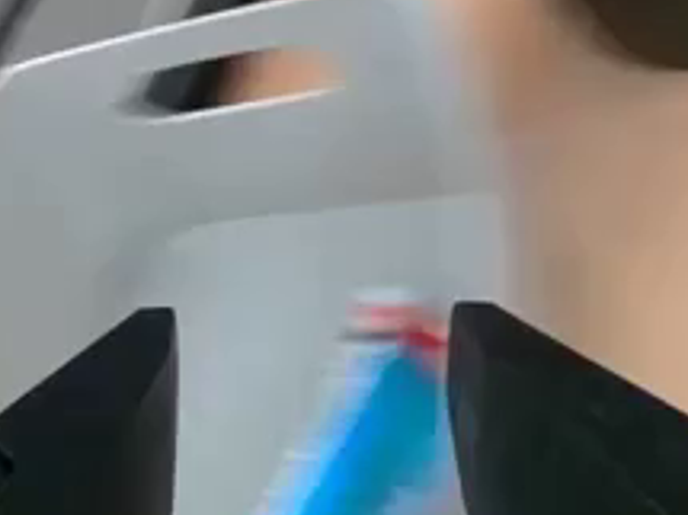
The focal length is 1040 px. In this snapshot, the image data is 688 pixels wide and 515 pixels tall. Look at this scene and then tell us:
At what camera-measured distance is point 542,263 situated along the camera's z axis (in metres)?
0.261

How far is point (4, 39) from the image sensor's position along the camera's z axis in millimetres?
1943

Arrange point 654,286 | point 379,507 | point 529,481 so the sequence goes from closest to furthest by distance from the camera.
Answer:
point 529,481, point 379,507, point 654,286

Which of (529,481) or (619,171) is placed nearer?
(529,481)

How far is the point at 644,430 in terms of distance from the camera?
0.080 metres

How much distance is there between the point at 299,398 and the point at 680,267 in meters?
0.098

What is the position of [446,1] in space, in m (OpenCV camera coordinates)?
(0.030, -0.077, 0.310)

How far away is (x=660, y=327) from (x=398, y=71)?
0.268 ft

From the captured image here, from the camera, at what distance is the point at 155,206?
294mm

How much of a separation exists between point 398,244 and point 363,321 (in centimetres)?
2.3

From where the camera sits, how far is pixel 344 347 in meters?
0.274

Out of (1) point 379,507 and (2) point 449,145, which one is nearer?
(1) point 379,507

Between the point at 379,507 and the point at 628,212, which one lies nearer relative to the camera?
the point at 379,507

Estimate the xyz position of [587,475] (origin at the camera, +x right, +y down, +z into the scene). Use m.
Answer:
(0.017, 0.015, 0.078)

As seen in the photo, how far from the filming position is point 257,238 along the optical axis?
298 millimetres

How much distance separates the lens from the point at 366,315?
0.897 feet

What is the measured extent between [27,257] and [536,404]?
0.700ft

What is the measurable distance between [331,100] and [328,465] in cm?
8.3

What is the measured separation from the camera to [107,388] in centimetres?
8.3

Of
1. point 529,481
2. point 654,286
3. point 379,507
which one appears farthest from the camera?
point 654,286

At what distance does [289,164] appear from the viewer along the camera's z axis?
27.1 centimetres

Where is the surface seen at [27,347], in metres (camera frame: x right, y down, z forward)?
(-0.085, 0.024, 0.273)

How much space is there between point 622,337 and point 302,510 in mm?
83
